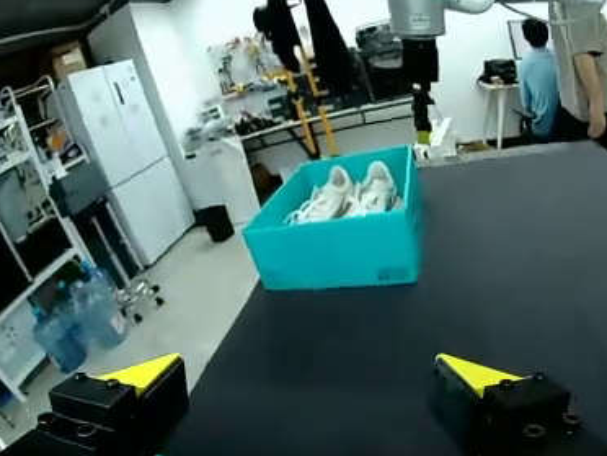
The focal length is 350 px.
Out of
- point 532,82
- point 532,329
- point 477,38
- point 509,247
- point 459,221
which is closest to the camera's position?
point 532,329

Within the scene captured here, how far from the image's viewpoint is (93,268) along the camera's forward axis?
88.04 inches

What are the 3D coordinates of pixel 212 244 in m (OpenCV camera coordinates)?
(-0.806, 0.145, 3.001)

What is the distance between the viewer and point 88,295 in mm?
1896

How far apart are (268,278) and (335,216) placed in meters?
0.195

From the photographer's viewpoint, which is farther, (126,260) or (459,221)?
(126,260)

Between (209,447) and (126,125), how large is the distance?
3.084 metres

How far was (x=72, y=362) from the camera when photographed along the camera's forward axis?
6.020 feet

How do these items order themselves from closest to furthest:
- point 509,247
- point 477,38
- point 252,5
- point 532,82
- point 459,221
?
point 509,247, point 459,221, point 532,82, point 477,38, point 252,5

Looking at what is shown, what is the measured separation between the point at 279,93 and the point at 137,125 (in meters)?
1.391

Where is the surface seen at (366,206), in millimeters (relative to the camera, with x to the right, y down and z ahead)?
(122, -41, 661)

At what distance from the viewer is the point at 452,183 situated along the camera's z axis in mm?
859

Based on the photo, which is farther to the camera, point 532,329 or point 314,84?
point 314,84

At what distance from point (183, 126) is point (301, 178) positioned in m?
2.901

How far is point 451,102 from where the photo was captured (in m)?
2.848

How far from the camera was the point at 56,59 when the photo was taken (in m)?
2.134

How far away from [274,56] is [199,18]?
3.405ft

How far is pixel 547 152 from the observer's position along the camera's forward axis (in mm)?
867

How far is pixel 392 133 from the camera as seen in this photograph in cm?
317.2

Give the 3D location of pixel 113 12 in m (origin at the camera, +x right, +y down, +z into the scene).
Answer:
(-2.021, -2.278, 2.714)

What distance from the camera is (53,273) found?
211.9 centimetres

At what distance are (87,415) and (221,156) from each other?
3.162 m

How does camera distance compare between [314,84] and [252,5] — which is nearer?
[314,84]
